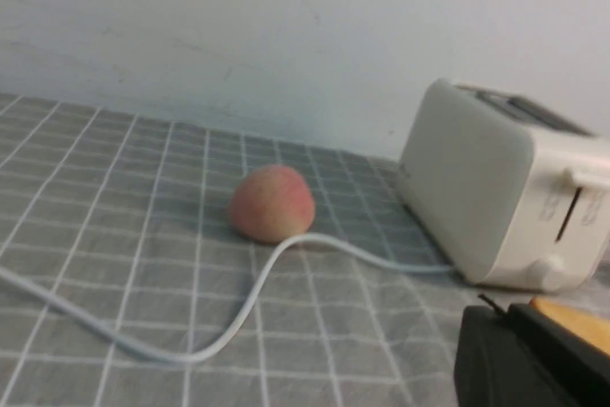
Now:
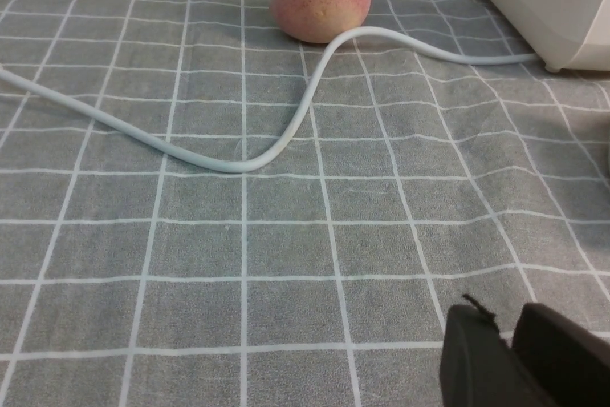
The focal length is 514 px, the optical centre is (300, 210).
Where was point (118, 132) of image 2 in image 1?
[70, 318]
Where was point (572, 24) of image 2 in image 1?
[483, 248]
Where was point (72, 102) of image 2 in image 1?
[30, 284]
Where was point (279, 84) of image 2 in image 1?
[228, 277]
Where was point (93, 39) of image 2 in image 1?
[59, 223]
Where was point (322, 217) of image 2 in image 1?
out of view
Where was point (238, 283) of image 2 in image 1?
out of view
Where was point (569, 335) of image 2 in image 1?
on the gripper
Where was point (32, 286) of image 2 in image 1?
out of view
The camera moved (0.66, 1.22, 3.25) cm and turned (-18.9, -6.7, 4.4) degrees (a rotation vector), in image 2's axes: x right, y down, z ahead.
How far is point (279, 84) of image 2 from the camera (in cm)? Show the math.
In image 1: (228, 277)
Lens distortion: small
Corrected for the turn = (228, 277) rotated by (18.9, 6.7, -4.4) degrees = (287, 109)
Disparity in y = 109 - 84 = 25 px
Pixels from centre = 109 - 210 = -101 px
Depth = (focal length * move down - pixels from centre * move ahead) / disparity = (514 * 1.22 - (-101) * 3.25) / 25 = (627.08 - (-328.25)) / 25 = 955.33 / 25 = 38.2 cm
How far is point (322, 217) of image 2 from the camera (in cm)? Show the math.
In image 1: out of view, so can't triangulate
Depth by eye ~ 28.8 cm
